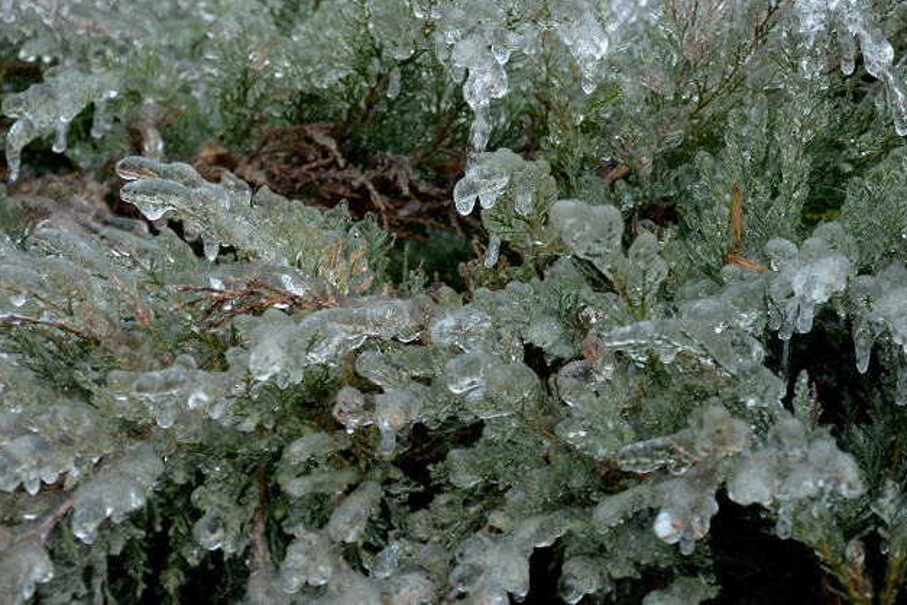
> depth from camera for the ice-glazed sprig at [256, 223]
Somewhere near 723 millimetres.
> Say which is nearer to the lens: the spot at pixel [803, 290] or the spot at pixel [443, 251].
Should be the spot at pixel [803, 290].
> For this image, determine the depth of the spot at pixel [755, 87].
About 768 millimetres from the camera.
> I want to know how far the spot at pixel [446, 141] is from the camera.
The camera is 857 millimetres from the spot at pixel [446, 141].
> Find the real distance, not the image one, between the ice-glazed sprig at [256, 223] and the spot at pixel [803, 290].
It comes to 236 millimetres.
